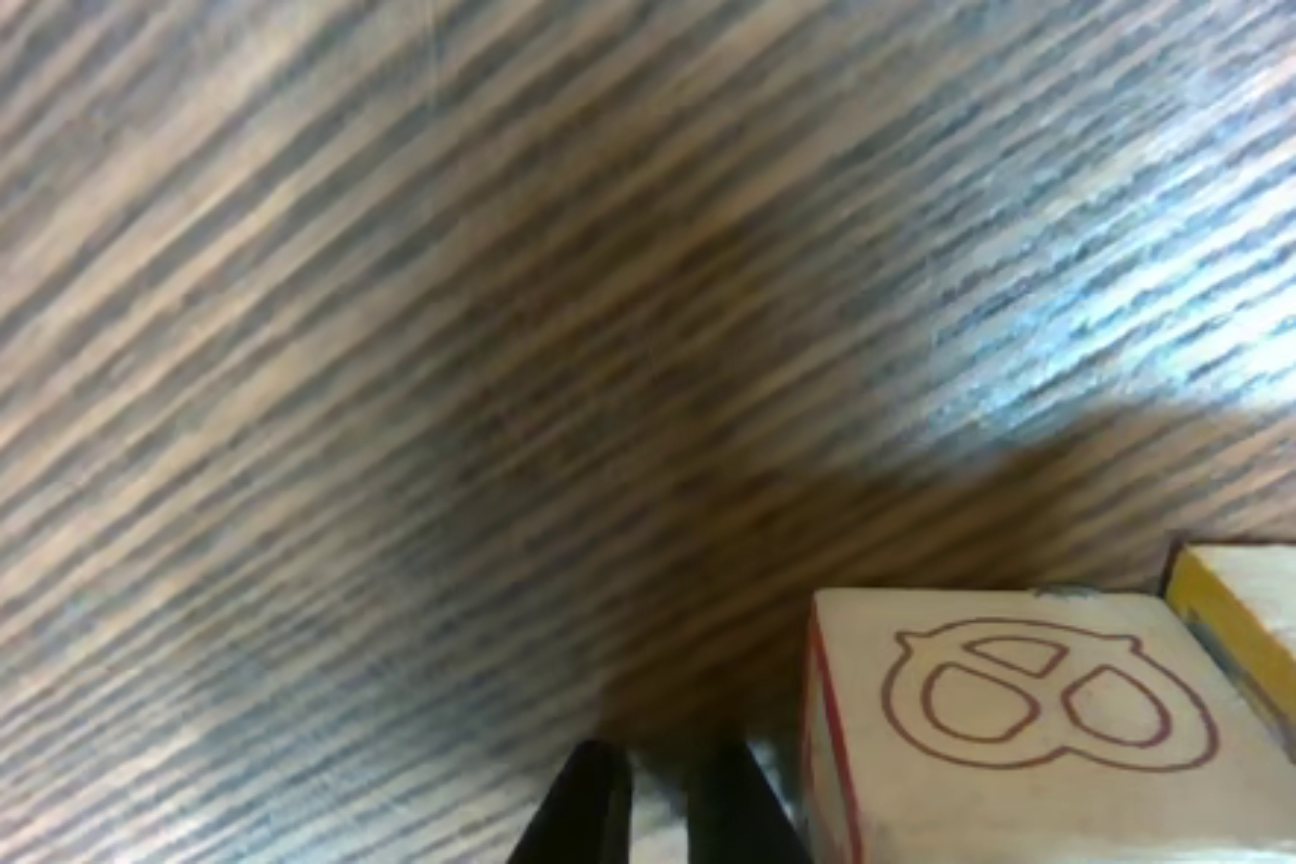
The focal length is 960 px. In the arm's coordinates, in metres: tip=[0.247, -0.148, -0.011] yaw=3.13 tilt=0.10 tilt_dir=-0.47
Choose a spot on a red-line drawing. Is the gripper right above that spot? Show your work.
Red-line drawing: at (1041, 656)
Going straight down, the gripper lands at: (642, 775)
Gap right in the picture ≈ 0.033 m
Gap up in the picture ≈ 0.024 m
Picture right, in the arm's axes = (cos(yaw), sin(yaw)) = (cos(3.13), sin(3.13)) = (-1.000, 0.012)
Picture up, in the arm's axes = (-sin(yaw), cos(yaw)) = (-0.012, -1.000)
Move = gap right × picture right + gap up × picture up = 0.033 × (-1.000, 0.012) + 0.024 × (-0.012, -1.000) = (-0.033, -0.024) m
New position = tip + move = (0.247, -0.148) + (-0.033, -0.024) = (0.214, -0.172) m
Distance to move = √((-0.033)² + (-0.024)²) = 0.041 m
Lined up (within 0.02 m)? 0.041 ≥ 0.02, so no
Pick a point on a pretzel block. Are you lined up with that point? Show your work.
Pretzel block: at (1068, 818)
Going straight down, the gripper lands at: (642, 775)
Gap right in the picture ≈ 0.030 m
Gap up in the picture ≈ 0.023 m, after correcting for the viewing angle (in raw pixels, the point is below the landing spot)
Picture right, in the arm's axes = (cos(yaw), sin(yaw)) = (cos(3.13), sin(3.13)) = (-1.000, 0.012)
Picture up, in the arm's axes = (-sin(yaw), cos(yaw)) = (-0.012, -1.000)
Move = gap right × picture right + gap up × picture up = 0.030 × (-1.000, 0.012) + 0.023 × (-0.012, -1.000) = (-0.030, -0.023) m
New position = tip + move = (0.247, -0.148) + (-0.030, -0.023) = (0.217, -0.171) m
Distance to move = √((-0.030)² + (-0.023)²) = 0.038 m
Lined up (within 0.02 m)? 0.038 ≥ 0.02, so no
